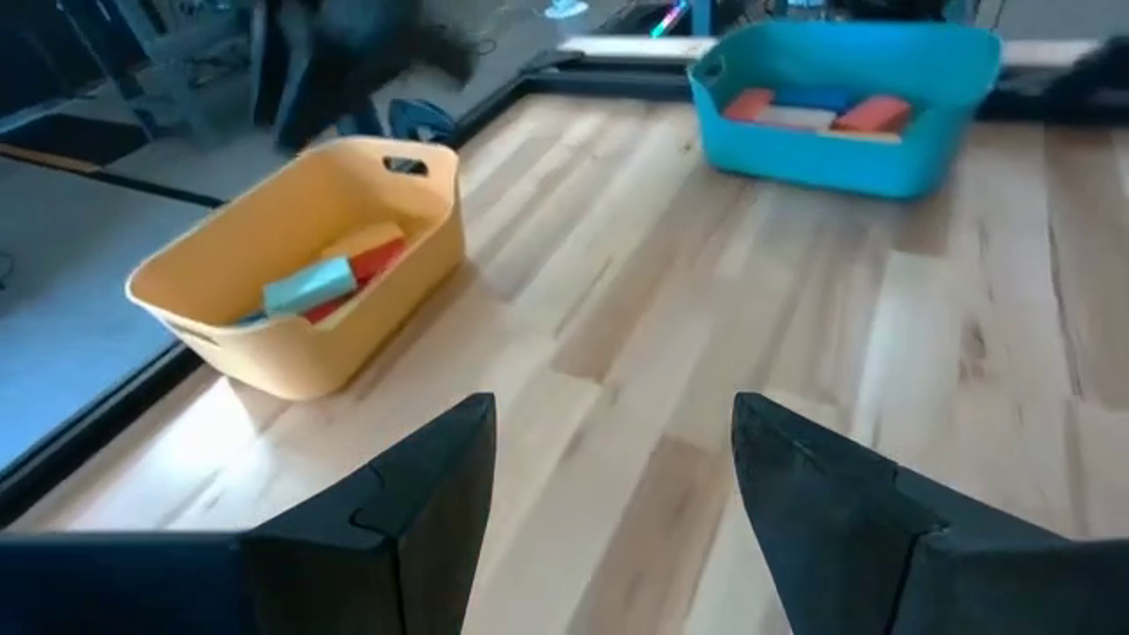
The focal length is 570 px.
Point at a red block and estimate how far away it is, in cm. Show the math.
Pixel: (879, 115)
Endpoints: (846, 112), (909, 115)
Size in the image = √((909 − 846)² + (115 − 112)²) = 63 px
True size ≈ 5.1 cm
Distance from the camera = focal length × true size / size in the image = 570 × 5.1 / 63 = 46.1 cm
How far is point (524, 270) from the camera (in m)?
0.427
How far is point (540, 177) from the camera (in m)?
0.526
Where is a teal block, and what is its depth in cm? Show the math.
Pixel: (323, 281)
Endpoints: (265, 306), (349, 270)
Size in the image = √((349 − 265)² + (306 − 270)²) = 91 px
True size ≈ 6.1 cm
Distance from the camera = focal length × true size / size in the image = 570 × 6.1 / 91 = 38.2 cm
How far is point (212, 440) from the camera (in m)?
0.350
